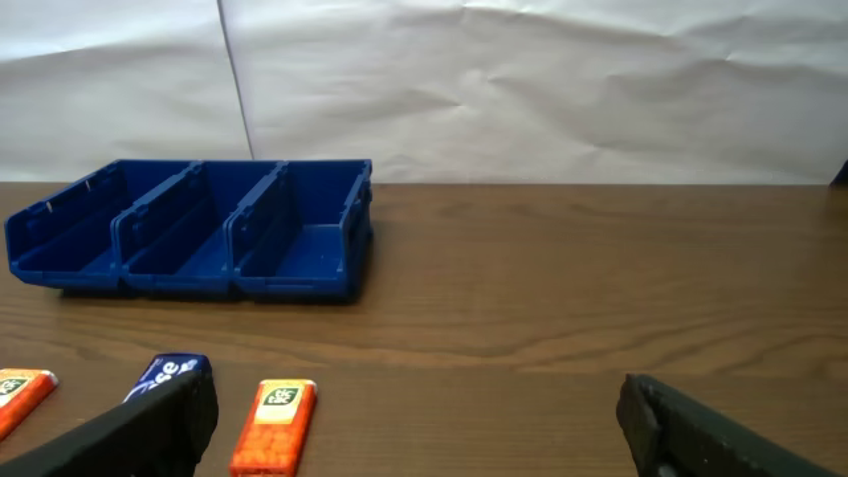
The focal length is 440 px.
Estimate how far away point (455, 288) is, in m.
0.41
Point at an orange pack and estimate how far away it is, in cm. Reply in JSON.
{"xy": [28, 384], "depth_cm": 29.5}
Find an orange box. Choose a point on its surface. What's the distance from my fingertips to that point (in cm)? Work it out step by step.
Where the fingertips would meet: pixel (423, 376), depth: about 9.9 cm
Orange box: pixel (269, 448), depth: about 25.1 cm
Forward = object depth - fingertip depth = 25.1 - 9.9 = 15.2 cm
Right of the fingertips: about -8.9 cm
Down from the fingertips: about 8.9 cm
Distance = sqrt(forward^2 + right^2 + down^2) = sqrt(15.2^2 + (-8.9)^2 + 8.9^2) = 19.7 cm
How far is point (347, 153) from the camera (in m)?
0.58
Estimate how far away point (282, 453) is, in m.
0.25
